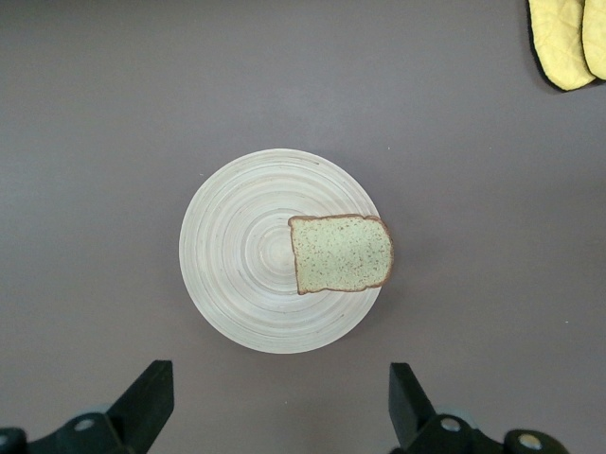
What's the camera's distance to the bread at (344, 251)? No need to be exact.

Roughly 20 in

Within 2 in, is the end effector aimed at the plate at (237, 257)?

No

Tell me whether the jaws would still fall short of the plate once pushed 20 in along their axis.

No

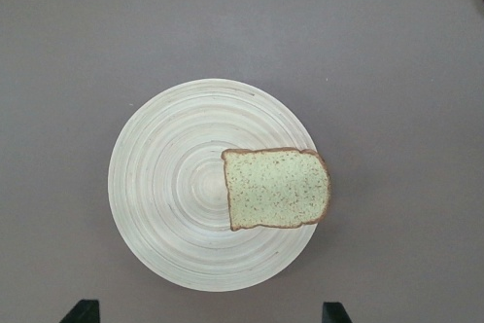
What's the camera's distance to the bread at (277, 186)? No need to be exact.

Roughly 20 in

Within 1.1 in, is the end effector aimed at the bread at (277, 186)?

No

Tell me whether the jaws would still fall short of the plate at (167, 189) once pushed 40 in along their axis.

No

